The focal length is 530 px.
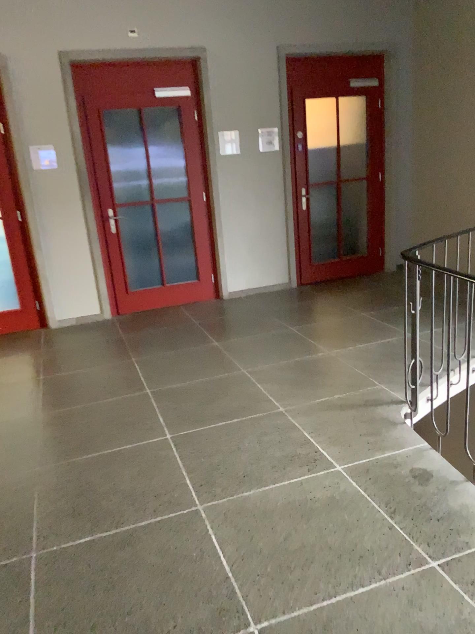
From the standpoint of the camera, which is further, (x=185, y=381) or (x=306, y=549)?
(x=185, y=381)

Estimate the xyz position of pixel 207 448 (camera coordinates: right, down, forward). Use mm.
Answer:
(-150, 725, 2762)

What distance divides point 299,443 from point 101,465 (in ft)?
3.34

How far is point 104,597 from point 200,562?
0.36m

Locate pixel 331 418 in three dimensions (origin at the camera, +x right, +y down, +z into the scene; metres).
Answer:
(0.53, 0.61, 2.95)

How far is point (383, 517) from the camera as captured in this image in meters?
2.13

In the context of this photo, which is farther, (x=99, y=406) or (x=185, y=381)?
(x=185, y=381)

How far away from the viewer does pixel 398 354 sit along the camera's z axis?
12.5 ft

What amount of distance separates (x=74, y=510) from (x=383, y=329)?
9.41ft

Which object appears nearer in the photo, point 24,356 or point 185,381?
point 185,381

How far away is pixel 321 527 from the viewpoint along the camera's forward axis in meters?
2.10

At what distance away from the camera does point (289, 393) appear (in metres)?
3.31

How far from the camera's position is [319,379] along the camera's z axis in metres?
3.48

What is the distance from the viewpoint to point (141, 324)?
496cm

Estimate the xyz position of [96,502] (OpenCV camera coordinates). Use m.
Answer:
(-0.63, 0.87, 2.37)

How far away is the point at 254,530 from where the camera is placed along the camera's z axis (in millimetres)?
2119

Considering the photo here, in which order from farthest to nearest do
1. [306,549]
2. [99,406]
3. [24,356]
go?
[24,356]
[99,406]
[306,549]

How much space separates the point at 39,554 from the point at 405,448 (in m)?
1.72

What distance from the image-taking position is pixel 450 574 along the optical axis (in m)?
1.82

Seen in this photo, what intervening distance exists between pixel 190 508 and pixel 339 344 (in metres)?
2.12

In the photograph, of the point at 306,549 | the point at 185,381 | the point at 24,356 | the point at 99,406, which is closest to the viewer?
the point at 306,549

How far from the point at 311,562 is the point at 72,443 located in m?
1.55

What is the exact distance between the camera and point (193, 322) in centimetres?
491
